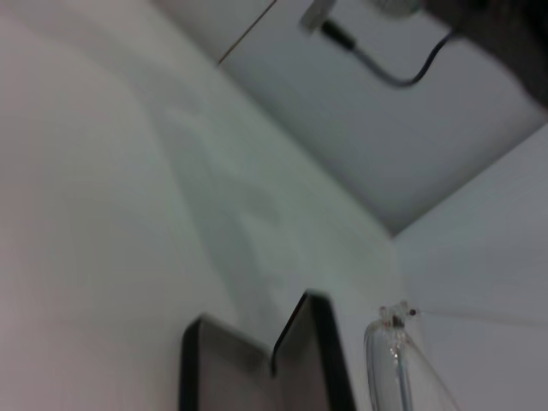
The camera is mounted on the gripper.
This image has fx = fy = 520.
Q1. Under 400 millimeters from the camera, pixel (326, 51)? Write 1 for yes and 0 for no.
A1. 0

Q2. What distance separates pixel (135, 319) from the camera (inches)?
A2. 12.6 inches

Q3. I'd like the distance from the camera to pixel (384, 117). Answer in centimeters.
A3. 68.9 centimeters

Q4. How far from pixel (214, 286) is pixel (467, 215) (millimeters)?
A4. 413 millimeters

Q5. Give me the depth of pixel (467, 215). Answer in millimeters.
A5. 679 millimeters

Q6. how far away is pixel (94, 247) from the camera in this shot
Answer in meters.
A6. 0.326 meters

